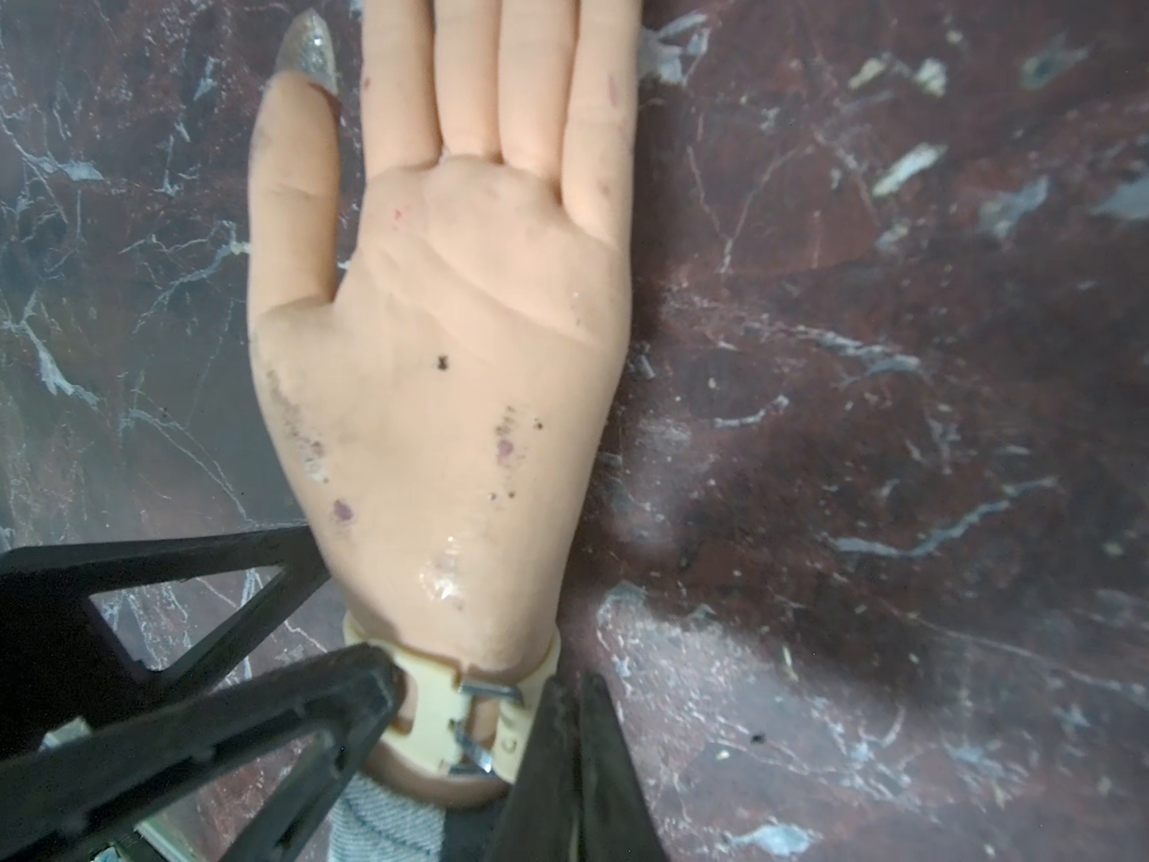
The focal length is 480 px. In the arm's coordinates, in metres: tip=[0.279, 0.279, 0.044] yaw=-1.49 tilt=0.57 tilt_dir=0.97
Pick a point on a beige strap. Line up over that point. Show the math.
Beige strap: at (426, 746)
Spot straight below the gripper: (633, 619)
Gap right in the image: about -0.029 m
Gap up in the image: about -0.014 m
Image right, in the arm's axes = (cos(yaw), sin(yaw)) = (cos(-1.49), sin(-1.49)) = (0.081, -0.997)
Image up, in the arm's axes = (-sin(yaw), cos(yaw)) = (0.997, 0.081)
Move = gap right * image right + gap up * image up = -0.029 * (0.081, -0.997) + (-0.014) * (0.997, 0.081) = (-0.016, 0.028) m
New position = tip + move = (0.279, 0.279) + (-0.016, 0.028) = (0.263, 0.307) m
Length of the move = sqrt((-0.016)^2 + 0.028^2) = 0.032 m
Lined up to begin with (within 0.02 m)? 0.032 >= 0.02, so no
